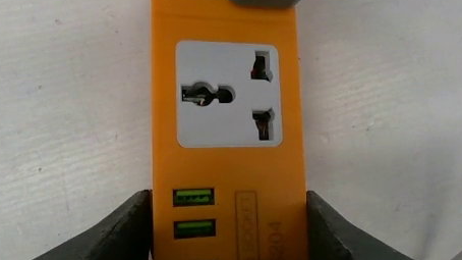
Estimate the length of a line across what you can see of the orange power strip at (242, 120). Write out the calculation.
Real span ≈ 4.8 cm
Opposite edges: (150, 124), (302, 118)
Apparent span = √((302 − 150)² + (124 − 118)²) = 152 px
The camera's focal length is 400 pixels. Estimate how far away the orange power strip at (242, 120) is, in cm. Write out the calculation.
Depth = focal length × real span / apparent span = 400 × 4.8 / 152 = 12.6 cm
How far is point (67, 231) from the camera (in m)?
0.148
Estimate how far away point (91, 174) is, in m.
0.151
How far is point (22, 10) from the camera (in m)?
0.157
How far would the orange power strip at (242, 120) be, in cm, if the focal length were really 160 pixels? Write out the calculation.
Depth = focal length × real span / apparent span = 160 × 4.8 / 152 = 5.1 cm
